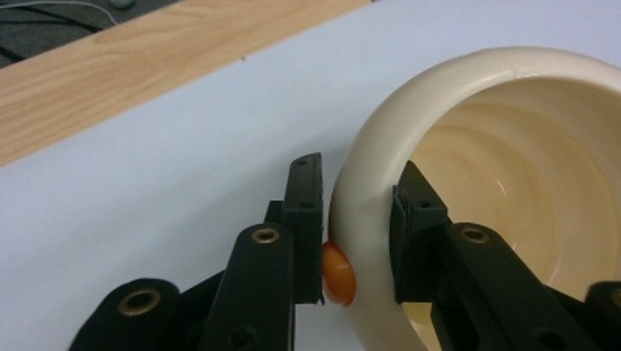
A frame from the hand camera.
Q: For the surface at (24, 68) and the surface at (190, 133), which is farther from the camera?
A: surface at (24, 68)
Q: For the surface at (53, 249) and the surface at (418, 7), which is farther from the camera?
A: surface at (418, 7)
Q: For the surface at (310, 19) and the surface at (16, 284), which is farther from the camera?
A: surface at (310, 19)
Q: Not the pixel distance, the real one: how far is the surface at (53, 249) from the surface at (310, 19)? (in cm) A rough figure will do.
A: 23
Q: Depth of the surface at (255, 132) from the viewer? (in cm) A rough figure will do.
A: 21
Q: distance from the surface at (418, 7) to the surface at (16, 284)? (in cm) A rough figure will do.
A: 30
